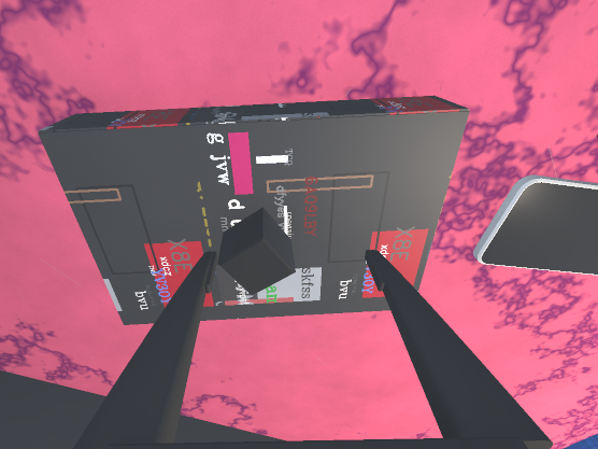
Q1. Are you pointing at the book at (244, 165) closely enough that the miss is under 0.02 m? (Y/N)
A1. N

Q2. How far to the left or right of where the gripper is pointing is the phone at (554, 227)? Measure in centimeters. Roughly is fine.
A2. right by 19 cm

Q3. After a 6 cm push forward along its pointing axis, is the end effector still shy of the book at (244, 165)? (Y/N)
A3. N

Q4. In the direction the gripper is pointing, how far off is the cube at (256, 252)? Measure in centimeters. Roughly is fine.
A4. approx. 1 cm

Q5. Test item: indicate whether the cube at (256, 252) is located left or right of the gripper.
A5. left

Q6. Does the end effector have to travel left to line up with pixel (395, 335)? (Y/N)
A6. N

